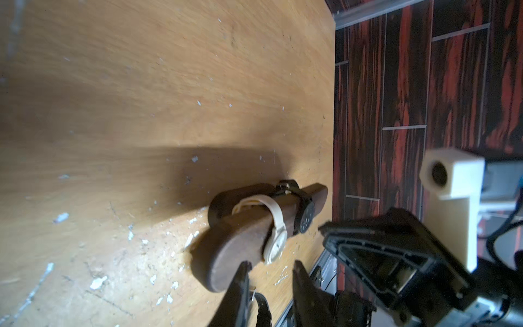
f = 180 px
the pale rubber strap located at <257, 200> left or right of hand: Left
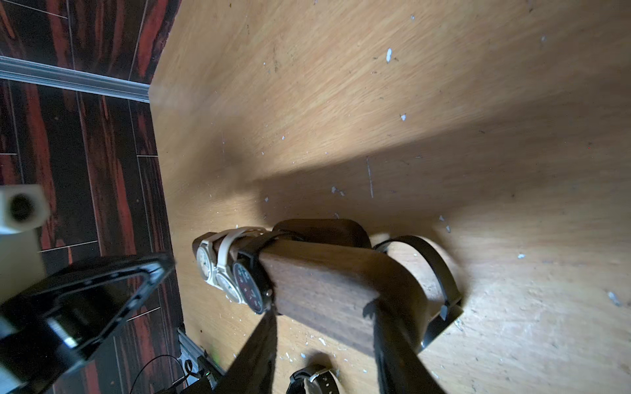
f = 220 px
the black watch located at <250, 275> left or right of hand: Left
